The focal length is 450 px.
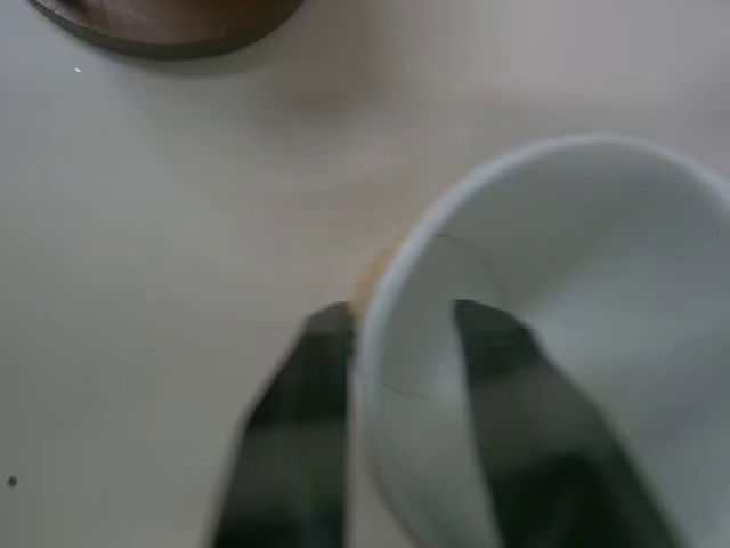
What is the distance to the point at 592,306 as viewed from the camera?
120 millimetres

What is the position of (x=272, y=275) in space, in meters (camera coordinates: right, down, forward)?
(-0.026, 0.000, 0.137)

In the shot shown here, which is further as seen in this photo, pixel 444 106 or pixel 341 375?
pixel 444 106

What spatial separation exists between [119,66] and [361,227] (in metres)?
0.084

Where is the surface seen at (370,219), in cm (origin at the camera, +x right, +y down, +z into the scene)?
(0.3, -1.7, 14.0)

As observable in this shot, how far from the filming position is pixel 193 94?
0.133 metres

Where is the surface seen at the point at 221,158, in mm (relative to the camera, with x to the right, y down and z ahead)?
(-41, -35, 135)

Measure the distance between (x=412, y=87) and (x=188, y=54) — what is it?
0.224 feet

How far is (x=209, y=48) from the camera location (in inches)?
5.17

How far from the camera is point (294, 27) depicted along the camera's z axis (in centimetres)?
13.6

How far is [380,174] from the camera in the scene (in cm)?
14.1

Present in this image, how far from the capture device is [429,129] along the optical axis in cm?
14.4

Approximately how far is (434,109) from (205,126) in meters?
0.071

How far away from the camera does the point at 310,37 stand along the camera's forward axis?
13.7cm

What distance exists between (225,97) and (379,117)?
4.7 centimetres

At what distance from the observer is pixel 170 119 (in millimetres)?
133

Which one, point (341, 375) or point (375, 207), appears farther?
point (375, 207)

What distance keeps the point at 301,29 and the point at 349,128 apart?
3.3 centimetres

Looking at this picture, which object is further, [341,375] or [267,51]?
[267,51]

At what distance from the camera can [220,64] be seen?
0.133m
